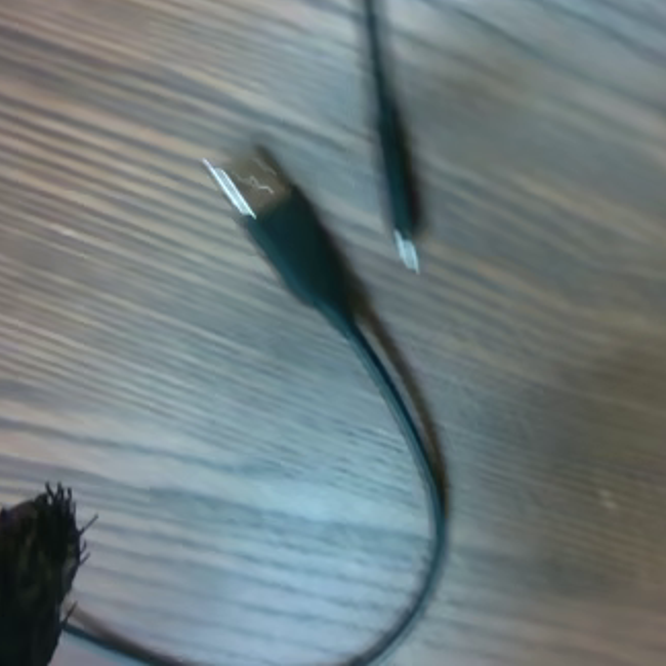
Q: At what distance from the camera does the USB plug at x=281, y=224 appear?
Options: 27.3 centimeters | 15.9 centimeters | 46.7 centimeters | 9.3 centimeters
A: 15.9 centimeters
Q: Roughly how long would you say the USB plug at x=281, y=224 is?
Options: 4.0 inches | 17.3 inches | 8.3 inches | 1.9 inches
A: 1.9 inches
